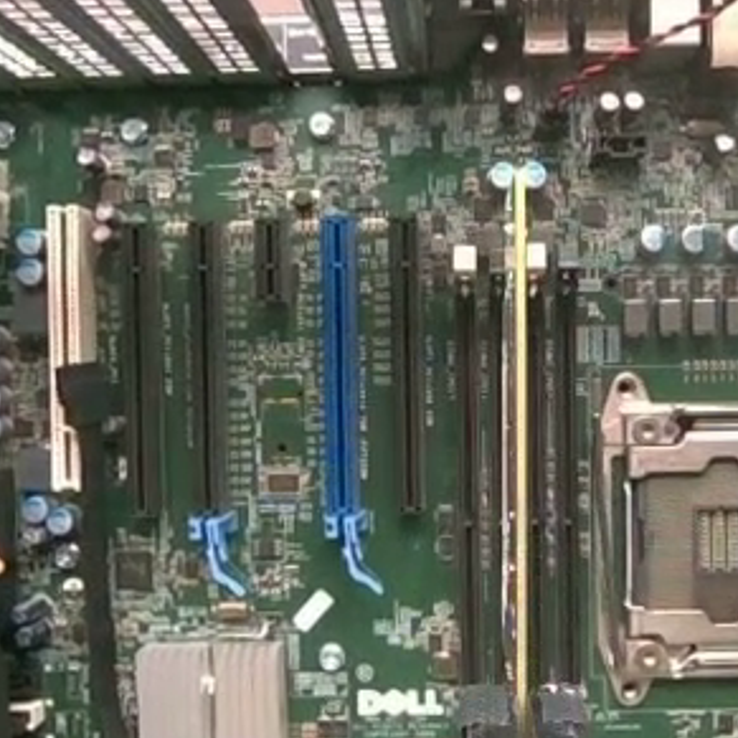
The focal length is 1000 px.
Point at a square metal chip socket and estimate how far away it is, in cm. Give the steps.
Position in the image: (716, 536)
Endpoints: (719, 405), (723, 679)
Span in pixels = √((723 - 719)² + (679 - 405)²) = 274 px
Actual span ≈ 8.4 cm
Depth = focal length · actual span / span in pixels = 1000 · 8.4 / 274 = 30.7 cm
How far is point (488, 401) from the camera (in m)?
0.31
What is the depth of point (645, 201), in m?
0.31
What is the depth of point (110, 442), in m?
0.31
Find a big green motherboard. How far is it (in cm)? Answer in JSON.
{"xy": [272, 434], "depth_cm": 31.0}
